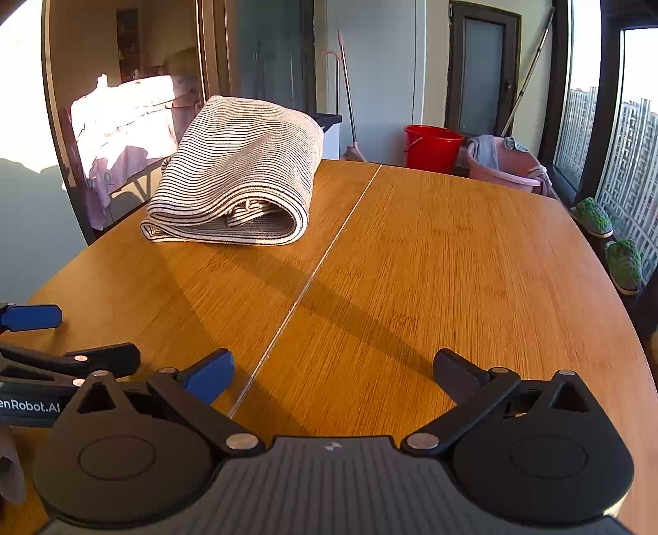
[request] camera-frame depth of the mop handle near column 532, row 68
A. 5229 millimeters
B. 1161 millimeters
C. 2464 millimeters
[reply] B. 1161 millimeters
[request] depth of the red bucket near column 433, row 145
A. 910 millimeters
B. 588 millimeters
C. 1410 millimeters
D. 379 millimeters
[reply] C. 1410 millimeters
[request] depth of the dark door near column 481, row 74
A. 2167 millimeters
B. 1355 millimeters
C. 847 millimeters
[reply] B. 1355 millimeters
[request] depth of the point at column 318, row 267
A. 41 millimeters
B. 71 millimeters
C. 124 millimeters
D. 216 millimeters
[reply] D. 216 millimeters
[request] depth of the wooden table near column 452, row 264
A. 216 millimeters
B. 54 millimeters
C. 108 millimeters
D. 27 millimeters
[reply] A. 216 millimeters
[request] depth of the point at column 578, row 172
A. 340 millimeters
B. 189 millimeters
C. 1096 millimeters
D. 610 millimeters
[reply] C. 1096 millimeters
